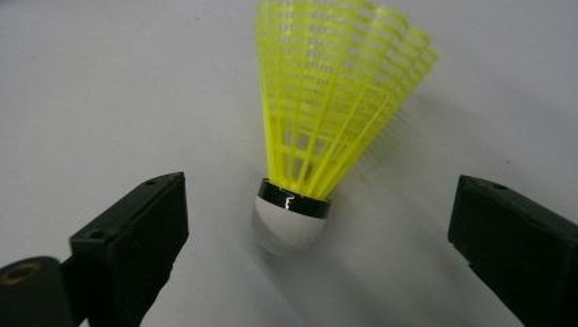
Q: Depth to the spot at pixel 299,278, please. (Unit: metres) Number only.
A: 0.112
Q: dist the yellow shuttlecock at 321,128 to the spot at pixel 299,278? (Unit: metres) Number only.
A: 0.058
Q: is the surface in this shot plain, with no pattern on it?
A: Yes, it's plain.
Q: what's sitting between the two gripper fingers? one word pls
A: Shuttlecock
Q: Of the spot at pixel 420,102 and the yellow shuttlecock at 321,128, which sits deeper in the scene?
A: spot at pixel 420,102
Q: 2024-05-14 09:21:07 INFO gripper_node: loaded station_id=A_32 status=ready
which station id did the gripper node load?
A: The gripper node loaded station id A_32.
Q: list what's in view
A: A yellow shuttlecock with a white tip and dark band, two black gripper fingers, and a pale grey surface.
